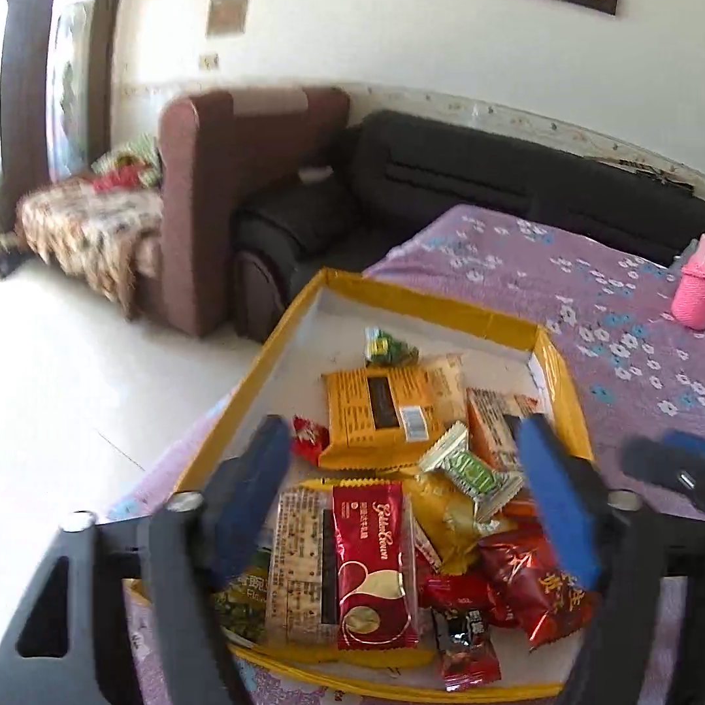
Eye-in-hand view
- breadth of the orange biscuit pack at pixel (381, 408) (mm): 67
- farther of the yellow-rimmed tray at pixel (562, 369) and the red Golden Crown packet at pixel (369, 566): yellow-rimmed tray
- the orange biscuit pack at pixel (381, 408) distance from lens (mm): 248
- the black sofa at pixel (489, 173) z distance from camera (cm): 152
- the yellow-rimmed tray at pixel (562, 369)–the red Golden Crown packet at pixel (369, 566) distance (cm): 23
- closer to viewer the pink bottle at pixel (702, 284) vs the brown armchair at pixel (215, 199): pink bottle
